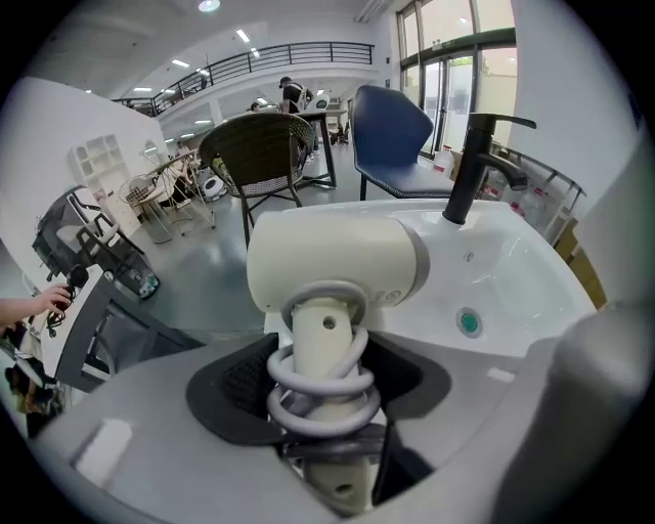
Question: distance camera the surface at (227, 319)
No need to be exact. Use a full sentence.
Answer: The z-distance from the camera to the surface at (227, 319) is 70 cm.

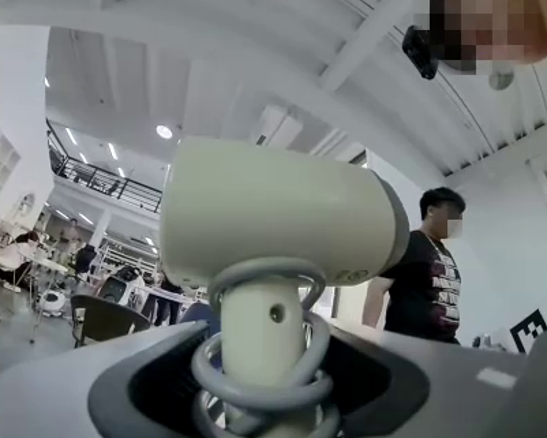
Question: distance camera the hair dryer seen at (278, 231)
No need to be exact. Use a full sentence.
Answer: The z-distance from the camera to the hair dryer seen at (278, 231) is 9 cm.

